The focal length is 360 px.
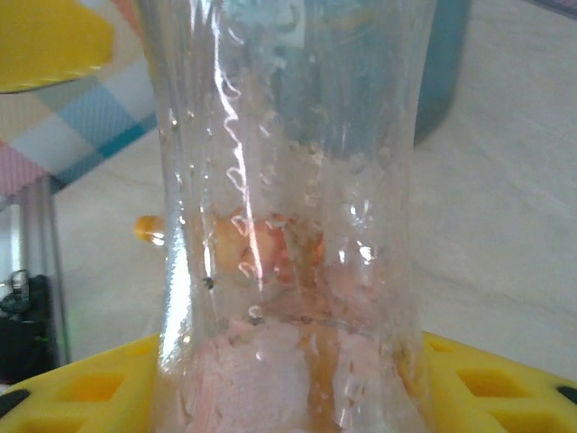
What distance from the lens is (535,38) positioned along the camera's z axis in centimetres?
41.6

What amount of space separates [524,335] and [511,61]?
316 mm

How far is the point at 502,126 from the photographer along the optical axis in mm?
371

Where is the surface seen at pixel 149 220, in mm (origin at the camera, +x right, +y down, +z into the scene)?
(-155, 3, 405)

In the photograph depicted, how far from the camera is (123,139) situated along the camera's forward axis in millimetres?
629

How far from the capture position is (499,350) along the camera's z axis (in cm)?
27.4

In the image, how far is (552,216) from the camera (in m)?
0.311

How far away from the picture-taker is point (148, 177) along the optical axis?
51.3cm

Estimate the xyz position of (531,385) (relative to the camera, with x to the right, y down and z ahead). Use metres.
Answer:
(0.045, 0.031, 0.064)

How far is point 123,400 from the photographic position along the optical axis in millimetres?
61

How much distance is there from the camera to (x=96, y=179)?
552mm

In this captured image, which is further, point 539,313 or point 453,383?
point 539,313

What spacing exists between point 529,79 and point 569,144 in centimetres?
9.8

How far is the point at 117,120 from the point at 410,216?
1.662ft

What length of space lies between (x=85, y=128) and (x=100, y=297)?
1.012 ft

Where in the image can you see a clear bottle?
[288, 225]

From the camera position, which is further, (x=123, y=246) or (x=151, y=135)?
(x=151, y=135)

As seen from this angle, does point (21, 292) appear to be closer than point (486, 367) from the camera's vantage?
No
